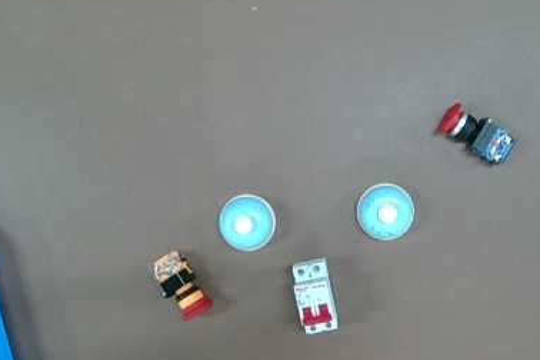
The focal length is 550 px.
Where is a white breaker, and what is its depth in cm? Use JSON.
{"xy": [315, 296], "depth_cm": 58.6}
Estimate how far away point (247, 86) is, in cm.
62.3
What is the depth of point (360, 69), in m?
0.62
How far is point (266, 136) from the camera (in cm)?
62.9
